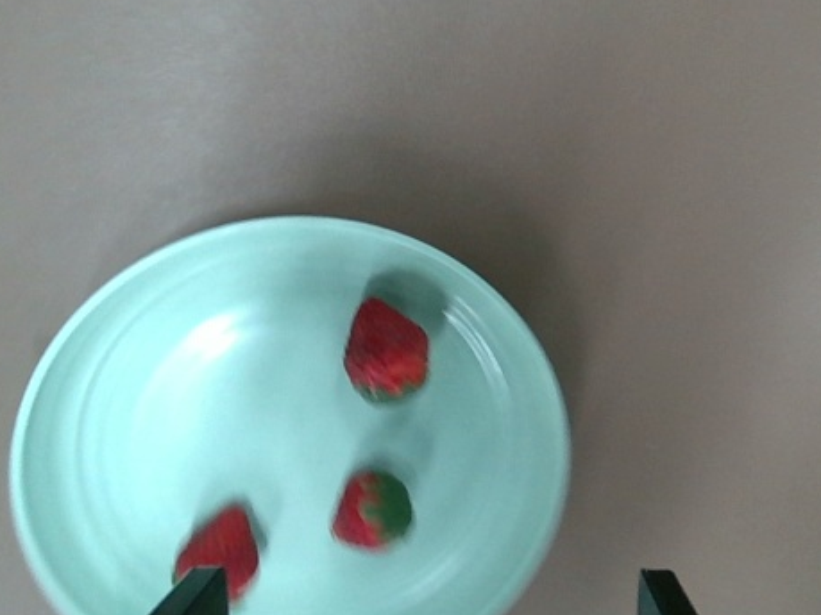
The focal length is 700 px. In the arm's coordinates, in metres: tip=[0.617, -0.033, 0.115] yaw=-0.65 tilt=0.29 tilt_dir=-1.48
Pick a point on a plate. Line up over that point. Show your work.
Plate: at (170, 403)
Where the gripper would land: (396, 409)
Offset right in the picture: about -0.082 m
Offset up in the picture: about 0.005 m
Picture right, in the arm's axes = (cos(yaw), sin(yaw)) = (cos(-0.65), sin(-0.65)) = (0.796, -0.605)
Picture up, in the arm's axes = (-sin(yaw), cos(yaw)) = (0.605, 0.796)
Move = offset right * picture right + offset up * picture up = -0.082 * (0.796, -0.605) + 0.005 * (0.605, 0.796) = (-0.062, 0.054) m
Goal = tip + move = (0.617, -0.033) + (-0.062, 0.054) = (0.555, 0.021) m
Distance to move = sqrt((-0.062)^2 + 0.054^2) = 0.082 m
Lined up before the move (within 0.02 m)? 0.082 >= 0.02, so no
